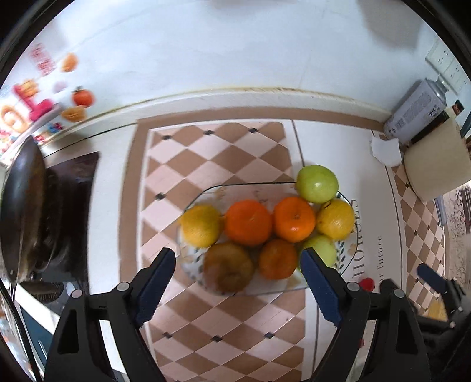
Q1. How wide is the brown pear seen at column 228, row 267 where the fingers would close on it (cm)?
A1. 6 cm

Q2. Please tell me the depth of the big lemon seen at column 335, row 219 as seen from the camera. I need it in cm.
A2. 21 cm

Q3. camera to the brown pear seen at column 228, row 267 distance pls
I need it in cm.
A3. 19 cm

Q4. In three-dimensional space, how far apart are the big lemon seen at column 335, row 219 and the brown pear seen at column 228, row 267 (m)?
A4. 0.15 m

